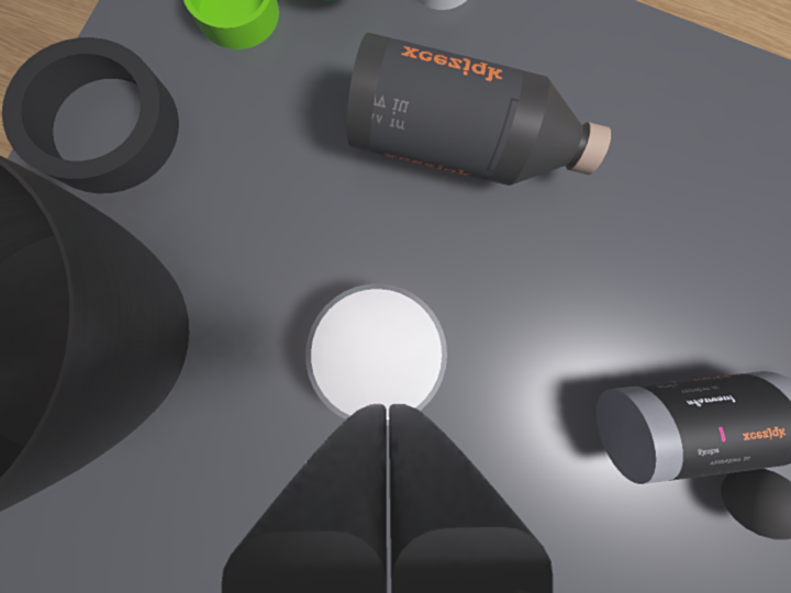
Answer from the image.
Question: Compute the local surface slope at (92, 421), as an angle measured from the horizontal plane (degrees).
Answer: 88 deg

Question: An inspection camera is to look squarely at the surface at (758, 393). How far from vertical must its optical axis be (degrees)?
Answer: 45 deg

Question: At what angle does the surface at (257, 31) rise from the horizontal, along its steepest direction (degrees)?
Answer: 88 deg

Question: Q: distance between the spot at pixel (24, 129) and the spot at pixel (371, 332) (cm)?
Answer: 26.1 cm

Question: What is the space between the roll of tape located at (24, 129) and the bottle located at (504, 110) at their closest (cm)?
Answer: 12.7 cm

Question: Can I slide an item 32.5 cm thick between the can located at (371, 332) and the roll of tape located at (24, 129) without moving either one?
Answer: No

